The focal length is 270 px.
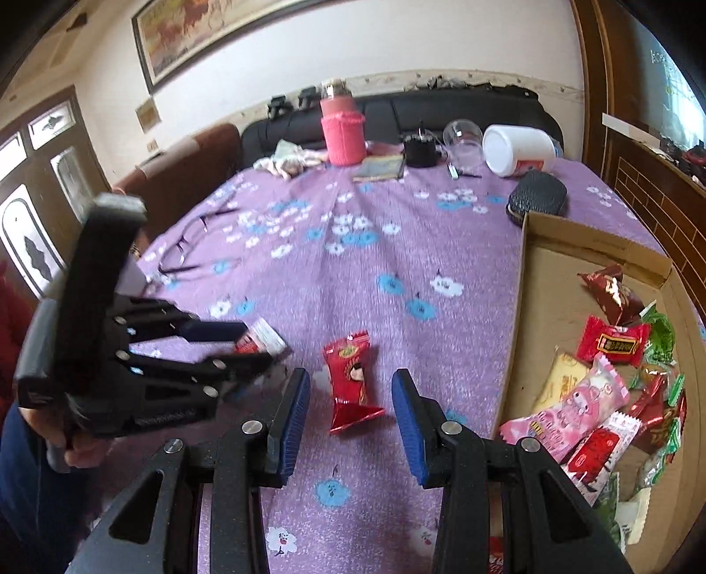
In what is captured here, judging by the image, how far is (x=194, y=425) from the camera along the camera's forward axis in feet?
0.562

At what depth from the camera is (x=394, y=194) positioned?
35.5cm

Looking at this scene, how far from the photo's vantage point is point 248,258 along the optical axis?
318 mm

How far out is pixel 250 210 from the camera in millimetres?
441

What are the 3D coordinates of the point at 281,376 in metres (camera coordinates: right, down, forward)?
(-0.050, 0.052, 0.191)

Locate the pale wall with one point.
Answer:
[397,48]

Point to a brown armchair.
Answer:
(185, 176)

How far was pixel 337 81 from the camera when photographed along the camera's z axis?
383 mm

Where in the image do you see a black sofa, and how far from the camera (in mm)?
(397,115), 1118 mm

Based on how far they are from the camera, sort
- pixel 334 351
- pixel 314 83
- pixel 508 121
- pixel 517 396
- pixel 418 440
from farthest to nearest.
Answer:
pixel 314 83
pixel 508 121
pixel 334 351
pixel 517 396
pixel 418 440

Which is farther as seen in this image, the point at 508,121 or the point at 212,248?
the point at 508,121

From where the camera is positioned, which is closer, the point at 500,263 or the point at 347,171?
the point at 500,263

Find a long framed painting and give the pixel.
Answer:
(212, 31)

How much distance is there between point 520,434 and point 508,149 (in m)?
0.387

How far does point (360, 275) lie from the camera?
0.245 metres

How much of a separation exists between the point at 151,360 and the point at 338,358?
11.8 centimetres

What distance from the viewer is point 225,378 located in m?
0.144

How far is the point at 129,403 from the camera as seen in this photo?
86 mm

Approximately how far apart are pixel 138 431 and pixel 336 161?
21.10 inches

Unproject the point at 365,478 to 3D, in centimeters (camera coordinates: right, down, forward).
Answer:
(0.9, 9.8, 13.2)

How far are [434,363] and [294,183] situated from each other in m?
0.430
